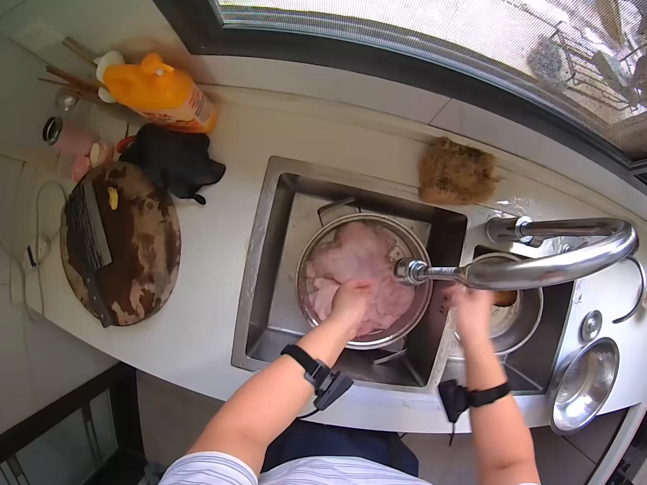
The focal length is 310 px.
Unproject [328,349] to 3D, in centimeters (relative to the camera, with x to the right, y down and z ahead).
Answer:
(0.6, 15.5, 42.5)

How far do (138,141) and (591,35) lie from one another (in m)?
0.952

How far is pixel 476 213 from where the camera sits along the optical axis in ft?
1.770

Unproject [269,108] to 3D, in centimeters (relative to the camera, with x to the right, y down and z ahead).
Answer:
(-9.9, -23.8, 50.7)

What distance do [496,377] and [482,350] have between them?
0.049 m

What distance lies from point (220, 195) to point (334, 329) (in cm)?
31.3

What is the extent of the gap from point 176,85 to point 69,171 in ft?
1.404

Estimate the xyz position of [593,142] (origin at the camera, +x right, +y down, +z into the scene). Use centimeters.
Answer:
(40.8, -15.3, 31.1)

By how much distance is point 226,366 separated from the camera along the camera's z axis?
0.543 m

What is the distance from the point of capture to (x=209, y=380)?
54.0cm

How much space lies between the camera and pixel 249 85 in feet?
1.588

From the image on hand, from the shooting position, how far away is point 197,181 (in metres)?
0.512

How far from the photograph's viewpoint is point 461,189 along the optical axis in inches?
19.73

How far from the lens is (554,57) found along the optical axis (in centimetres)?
33.9

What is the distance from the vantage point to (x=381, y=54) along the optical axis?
0.318 metres

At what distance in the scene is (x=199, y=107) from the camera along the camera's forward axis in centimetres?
43.7

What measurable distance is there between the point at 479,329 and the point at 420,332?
258mm
